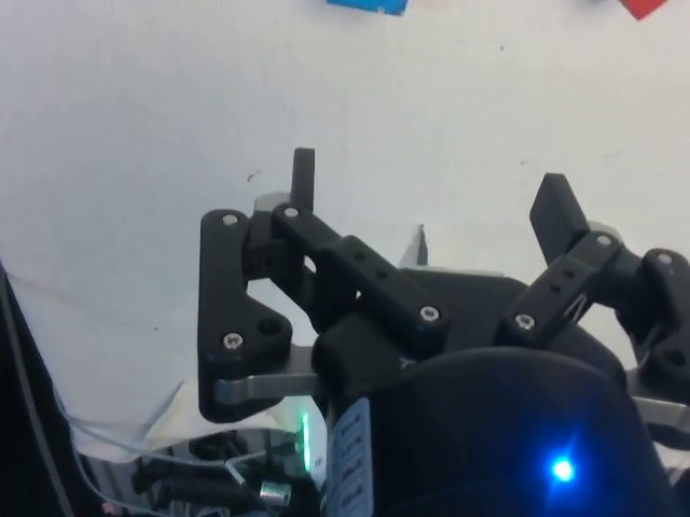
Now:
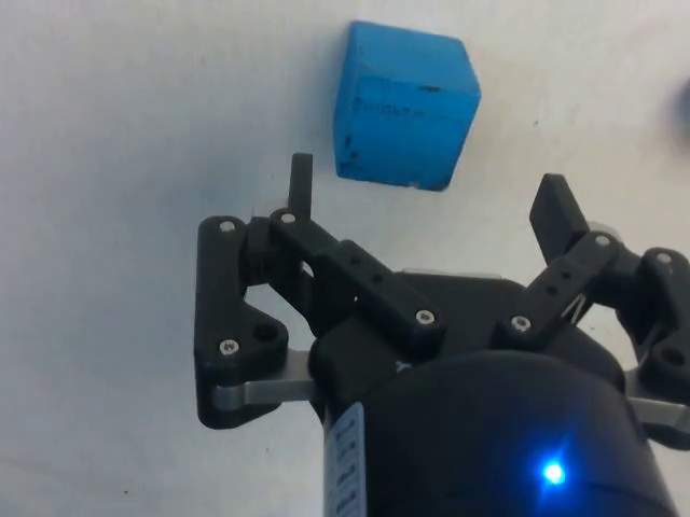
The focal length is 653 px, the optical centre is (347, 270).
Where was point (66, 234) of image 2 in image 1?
[122, 75]
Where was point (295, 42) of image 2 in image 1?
out of view
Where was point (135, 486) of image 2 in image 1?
[164, 322]
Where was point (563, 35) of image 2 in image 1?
out of view
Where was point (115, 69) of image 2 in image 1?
out of view
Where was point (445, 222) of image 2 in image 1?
[408, 66]
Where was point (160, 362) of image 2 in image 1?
[189, 197]
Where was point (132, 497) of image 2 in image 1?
[161, 333]
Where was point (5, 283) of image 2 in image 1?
[73, 121]
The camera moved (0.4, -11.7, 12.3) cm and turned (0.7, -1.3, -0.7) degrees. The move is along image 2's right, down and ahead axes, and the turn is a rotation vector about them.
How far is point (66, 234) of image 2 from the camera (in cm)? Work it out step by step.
In image 1: (122, 75)
Lens distortion: small
With the camera's turn undone = (122, 75) rotated by (-0.7, 1.3, 0.7) degrees = (142, 82)
Disparity in y = 82 − 234 = -152 px
Pixels from centre = 82 − 270 = -188 px
Depth = (focal length × move down − pixels from centre × move ahead) / disparity = (653 × (-11.7) − (-188) × 12.3) / (-152) = (-7640.1 − (-2312.4)) / (-152) = -5327.7 / (-152) = 35.1 cm
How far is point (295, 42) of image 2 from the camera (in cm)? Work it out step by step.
In image 1: out of view, so can't triangulate
Depth by eye ≈ 29.2 cm
